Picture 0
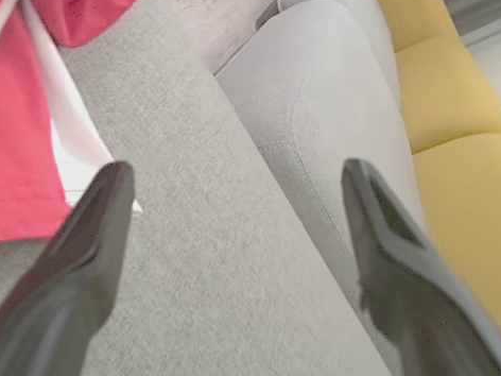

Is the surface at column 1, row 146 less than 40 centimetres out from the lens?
Yes

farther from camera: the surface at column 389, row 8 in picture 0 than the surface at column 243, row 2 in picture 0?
Yes

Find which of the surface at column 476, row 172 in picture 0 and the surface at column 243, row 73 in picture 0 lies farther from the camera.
The surface at column 476, row 172 in picture 0

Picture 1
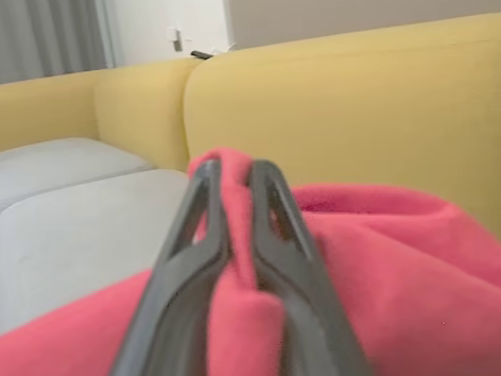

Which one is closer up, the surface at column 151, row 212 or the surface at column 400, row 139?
The surface at column 400, row 139

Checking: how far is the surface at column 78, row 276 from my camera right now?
80.7 centimetres

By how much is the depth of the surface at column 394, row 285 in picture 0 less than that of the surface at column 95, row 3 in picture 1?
326.2 centimetres

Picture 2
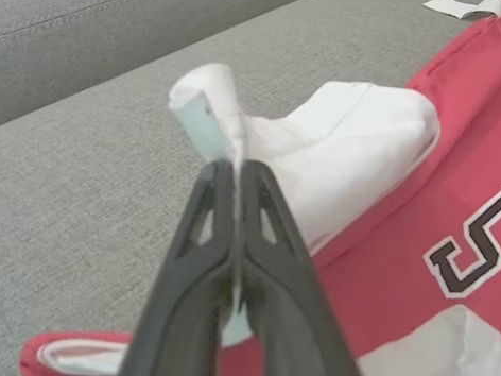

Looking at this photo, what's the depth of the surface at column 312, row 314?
7.2 centimetres

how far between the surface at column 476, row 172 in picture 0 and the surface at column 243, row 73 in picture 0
84.6 centimetres

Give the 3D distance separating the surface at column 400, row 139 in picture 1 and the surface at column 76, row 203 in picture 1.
80.0 centimetres

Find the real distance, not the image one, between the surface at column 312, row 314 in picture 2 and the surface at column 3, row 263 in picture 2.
17.4 centimetres

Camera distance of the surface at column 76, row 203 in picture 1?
124.9 centimetres

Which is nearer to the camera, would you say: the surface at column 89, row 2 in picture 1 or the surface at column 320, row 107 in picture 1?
The surface at column 320, row 107 in picture 1

